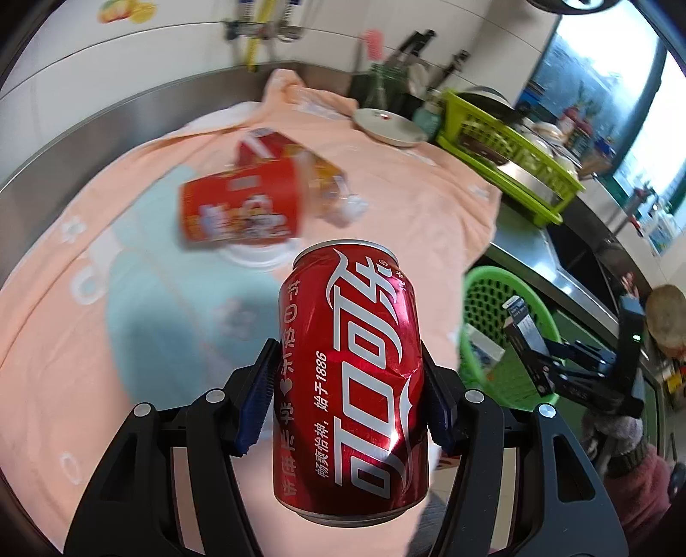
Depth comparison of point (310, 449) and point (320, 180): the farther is point (320, 180).
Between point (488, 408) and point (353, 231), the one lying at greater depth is point (353, 231).
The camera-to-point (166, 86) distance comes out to 26 centimeters.
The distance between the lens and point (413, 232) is 35 centimeters.
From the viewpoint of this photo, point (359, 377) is 8 centimeters away.
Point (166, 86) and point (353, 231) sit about 38 centimeters from each other.
